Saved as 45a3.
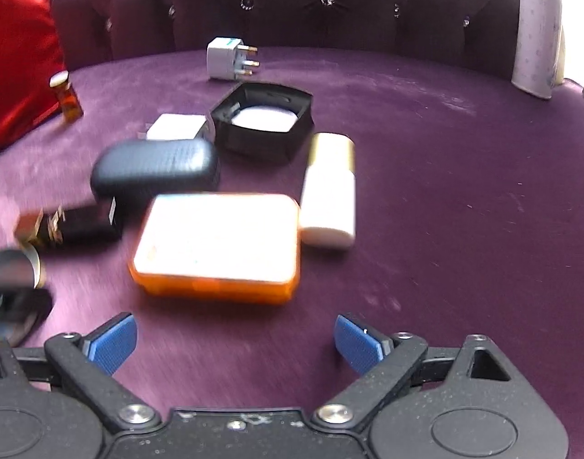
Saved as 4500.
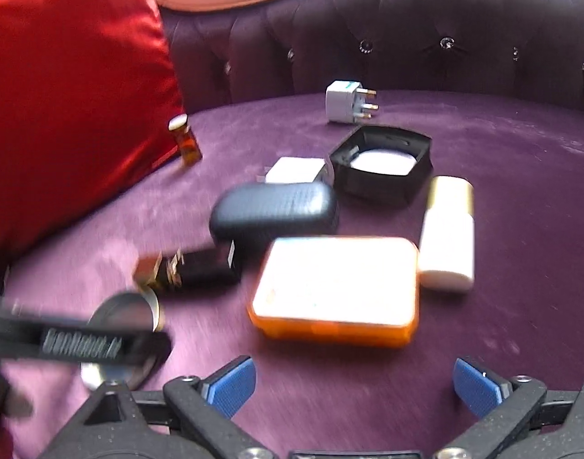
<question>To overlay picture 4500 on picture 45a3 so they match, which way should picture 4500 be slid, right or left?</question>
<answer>left</answer>
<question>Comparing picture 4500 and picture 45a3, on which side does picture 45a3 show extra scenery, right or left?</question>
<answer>right</answer>
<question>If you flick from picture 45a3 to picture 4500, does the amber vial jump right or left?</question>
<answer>right</answer>
